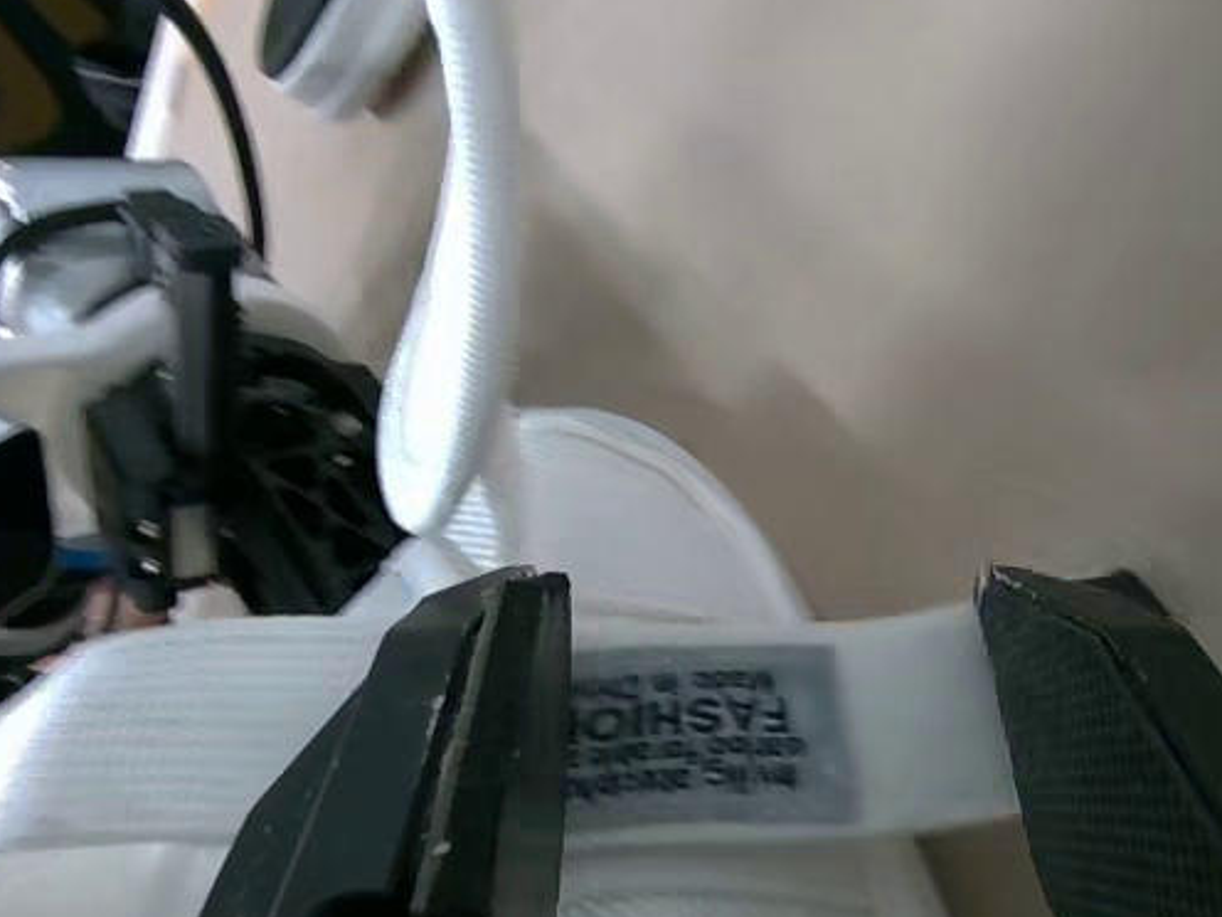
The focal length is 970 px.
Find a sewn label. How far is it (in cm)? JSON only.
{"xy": [695, 733], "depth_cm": 9.7}
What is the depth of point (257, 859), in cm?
6.2
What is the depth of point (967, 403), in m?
0.128
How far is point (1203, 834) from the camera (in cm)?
6.1
